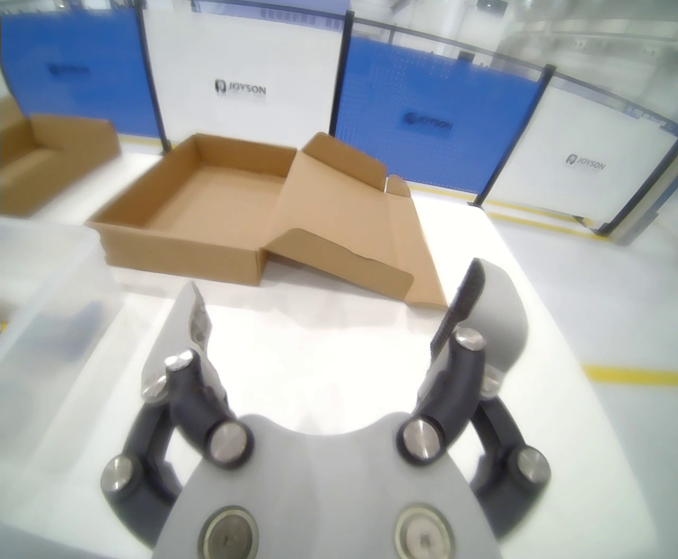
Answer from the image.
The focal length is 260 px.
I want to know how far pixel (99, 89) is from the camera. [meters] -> 2.02
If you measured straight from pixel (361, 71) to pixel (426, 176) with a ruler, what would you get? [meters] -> 1.04
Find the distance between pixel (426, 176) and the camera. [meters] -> 2.36
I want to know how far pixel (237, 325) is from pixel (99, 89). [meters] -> 3.01
